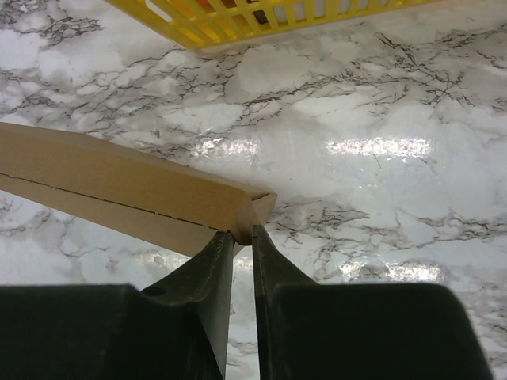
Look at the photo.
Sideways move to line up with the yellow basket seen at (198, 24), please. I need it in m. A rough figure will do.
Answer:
It comes to 0.04 m to the left.
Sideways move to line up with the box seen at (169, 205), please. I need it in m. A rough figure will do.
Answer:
It comes to 0.04 m to the left.
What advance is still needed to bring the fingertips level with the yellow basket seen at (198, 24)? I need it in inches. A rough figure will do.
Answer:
Something like 6 in.
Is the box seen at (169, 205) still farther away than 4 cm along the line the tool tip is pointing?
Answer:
no
